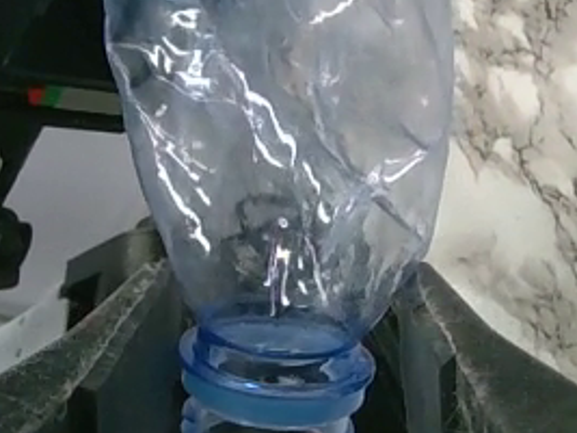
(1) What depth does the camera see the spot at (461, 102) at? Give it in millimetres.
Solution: 423 mm
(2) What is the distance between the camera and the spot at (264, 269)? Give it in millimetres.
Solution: 125 mm
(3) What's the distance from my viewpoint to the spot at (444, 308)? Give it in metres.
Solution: 0.120 m
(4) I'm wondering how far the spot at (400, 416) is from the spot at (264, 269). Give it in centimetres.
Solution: 27.5 cm
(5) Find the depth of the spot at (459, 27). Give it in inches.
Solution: 17.3 in
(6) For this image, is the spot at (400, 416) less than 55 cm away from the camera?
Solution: yes
